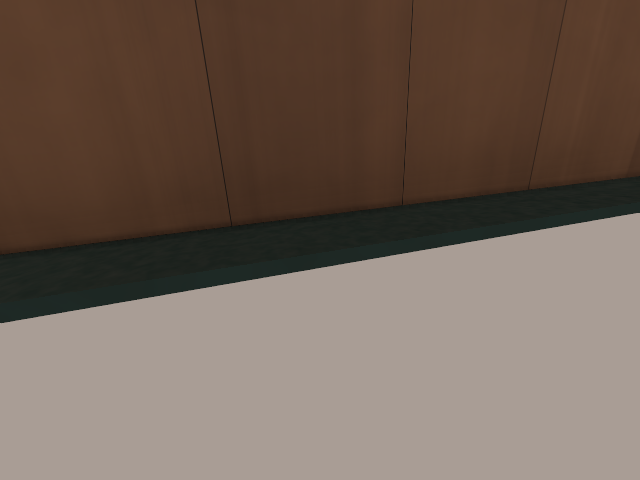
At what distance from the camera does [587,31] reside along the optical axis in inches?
53.31

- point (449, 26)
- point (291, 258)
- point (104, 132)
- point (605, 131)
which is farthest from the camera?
point (605, 131)

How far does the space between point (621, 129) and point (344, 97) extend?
1.73 meters

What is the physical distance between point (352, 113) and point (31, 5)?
1035mm

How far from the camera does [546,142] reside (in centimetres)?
149.5

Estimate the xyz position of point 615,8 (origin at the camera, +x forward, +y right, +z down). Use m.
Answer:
(1.359, 1.440, -1.128)

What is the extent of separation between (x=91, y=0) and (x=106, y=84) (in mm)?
223

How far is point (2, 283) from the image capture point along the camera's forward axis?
0.74 metres

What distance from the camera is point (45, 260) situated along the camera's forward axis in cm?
89.1

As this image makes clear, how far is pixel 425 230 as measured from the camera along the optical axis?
0.99 m

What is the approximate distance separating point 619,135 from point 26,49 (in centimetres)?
274.5

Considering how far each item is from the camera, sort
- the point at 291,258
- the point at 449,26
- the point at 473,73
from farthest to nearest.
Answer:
the point at 473,73, the point at 449,26, the point at 291,258

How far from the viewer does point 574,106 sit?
1.47m

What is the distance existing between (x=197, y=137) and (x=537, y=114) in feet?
5.34

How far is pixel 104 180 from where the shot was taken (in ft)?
3.21

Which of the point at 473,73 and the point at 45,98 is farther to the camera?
the point at 473,73

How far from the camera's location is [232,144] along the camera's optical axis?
106.0cm

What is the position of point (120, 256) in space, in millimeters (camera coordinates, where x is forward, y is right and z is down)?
(892, -638, 53)

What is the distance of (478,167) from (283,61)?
1.06m

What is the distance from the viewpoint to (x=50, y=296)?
66.8 cm

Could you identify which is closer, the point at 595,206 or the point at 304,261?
the point at 304,261

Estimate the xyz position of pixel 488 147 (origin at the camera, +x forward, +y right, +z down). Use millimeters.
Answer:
(1398, 845, -464)

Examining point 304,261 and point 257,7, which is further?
point 257,7
